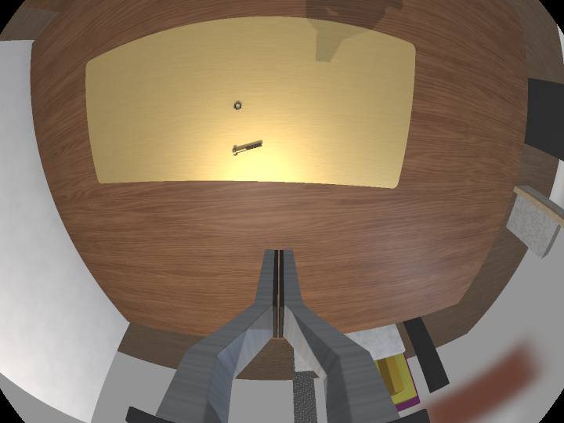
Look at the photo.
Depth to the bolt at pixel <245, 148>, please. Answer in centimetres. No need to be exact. about 28 centimetres
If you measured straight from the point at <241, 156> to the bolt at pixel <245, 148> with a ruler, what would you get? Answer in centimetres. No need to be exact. about 2 centimetres
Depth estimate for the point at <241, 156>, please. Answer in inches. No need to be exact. about 11 inches
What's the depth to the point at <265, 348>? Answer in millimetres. about 2347 millimetres
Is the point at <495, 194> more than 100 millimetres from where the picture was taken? yes
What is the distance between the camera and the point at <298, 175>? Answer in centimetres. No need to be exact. about 31 centimetres
